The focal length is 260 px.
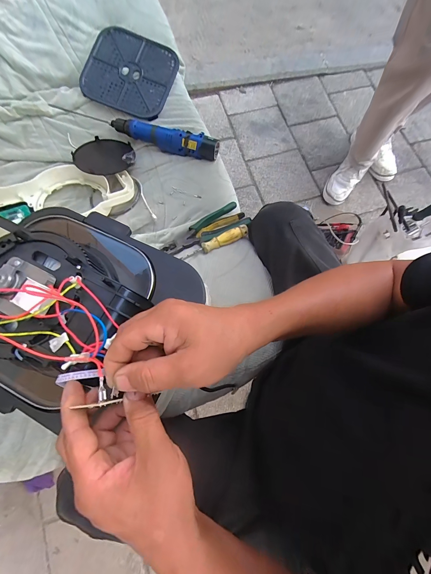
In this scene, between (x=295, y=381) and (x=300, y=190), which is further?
(x=300, y=190)

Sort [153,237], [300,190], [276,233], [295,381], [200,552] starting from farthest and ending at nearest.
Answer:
[300,190]
[153,237]
[276,233]
[295,381]
[200,552]

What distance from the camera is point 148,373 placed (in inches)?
8.80

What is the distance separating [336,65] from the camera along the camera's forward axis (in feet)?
3.826

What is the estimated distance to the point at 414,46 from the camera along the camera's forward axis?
2.329ft

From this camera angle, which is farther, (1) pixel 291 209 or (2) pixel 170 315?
(1) pixel 291 209

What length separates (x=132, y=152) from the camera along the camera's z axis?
64.6 cm

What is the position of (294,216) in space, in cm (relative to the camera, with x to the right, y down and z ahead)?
(15.0, -13.3, 49.6)

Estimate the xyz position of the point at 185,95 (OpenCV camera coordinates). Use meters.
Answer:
(-0.076, -0.486, 0.665)

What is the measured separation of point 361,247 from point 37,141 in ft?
3.091

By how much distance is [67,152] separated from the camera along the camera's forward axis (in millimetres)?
647

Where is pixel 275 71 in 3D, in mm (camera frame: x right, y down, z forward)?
(256, -921, 1117)

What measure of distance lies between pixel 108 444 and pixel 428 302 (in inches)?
13.63

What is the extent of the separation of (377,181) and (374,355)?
3.430 ft

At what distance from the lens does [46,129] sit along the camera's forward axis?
643 millimetres

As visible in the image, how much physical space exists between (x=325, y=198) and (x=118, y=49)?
2.695 ft

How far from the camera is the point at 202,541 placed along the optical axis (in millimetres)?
214

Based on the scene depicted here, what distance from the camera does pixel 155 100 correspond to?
0.653 metres

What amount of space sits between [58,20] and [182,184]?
1.717ft

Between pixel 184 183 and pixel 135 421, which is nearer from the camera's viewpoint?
pixel 135 421

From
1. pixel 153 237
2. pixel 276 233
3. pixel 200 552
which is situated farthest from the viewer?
pixel 153 237

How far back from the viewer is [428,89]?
0.673m

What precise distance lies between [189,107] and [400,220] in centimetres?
61.4
